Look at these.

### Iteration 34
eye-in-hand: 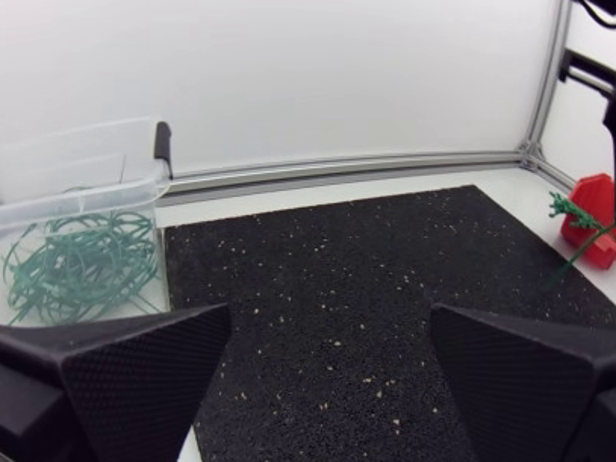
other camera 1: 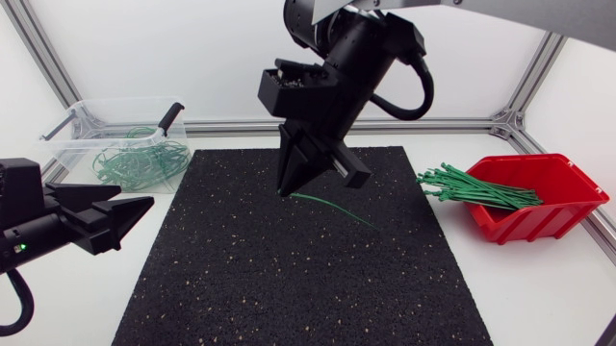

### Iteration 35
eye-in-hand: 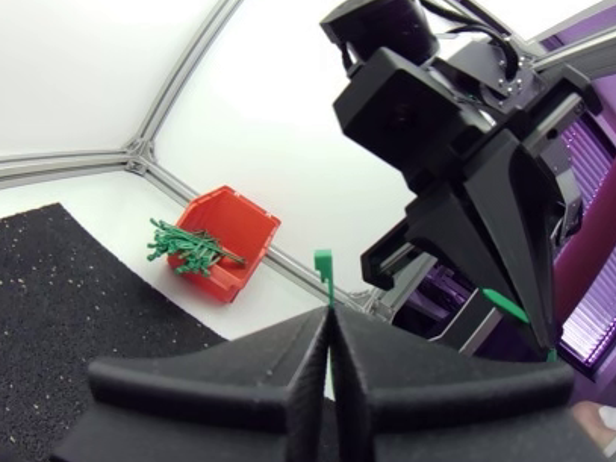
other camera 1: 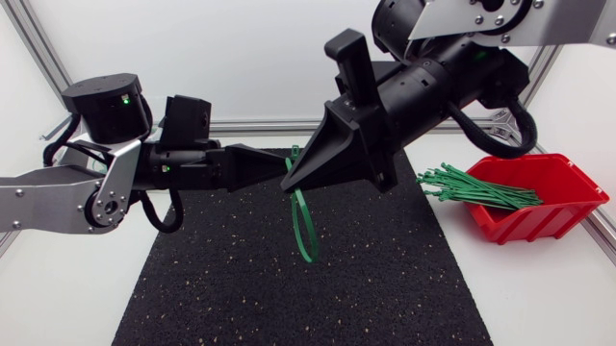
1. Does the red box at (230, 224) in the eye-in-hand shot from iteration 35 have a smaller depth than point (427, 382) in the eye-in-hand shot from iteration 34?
no
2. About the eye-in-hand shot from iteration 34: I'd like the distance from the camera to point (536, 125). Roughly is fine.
80 centimetres
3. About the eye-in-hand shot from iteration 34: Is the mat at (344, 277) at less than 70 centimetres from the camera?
yes
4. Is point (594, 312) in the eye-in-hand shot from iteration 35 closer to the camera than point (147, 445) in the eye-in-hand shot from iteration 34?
no
